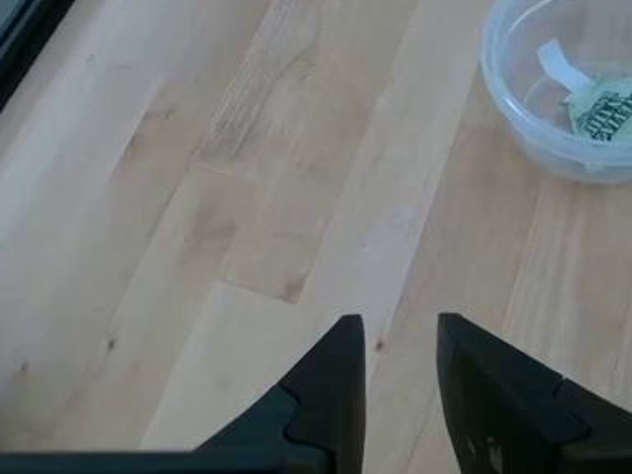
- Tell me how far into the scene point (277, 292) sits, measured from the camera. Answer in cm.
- It's about 26.3 cm away.
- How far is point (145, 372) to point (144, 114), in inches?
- Somewhere around 6.3 in.
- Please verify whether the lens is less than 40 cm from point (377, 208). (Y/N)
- Y
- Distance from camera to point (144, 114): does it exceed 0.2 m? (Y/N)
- Y
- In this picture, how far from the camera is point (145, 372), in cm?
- I'd say 26.5 cm.
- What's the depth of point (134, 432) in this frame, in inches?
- It's about 10.0 in away.
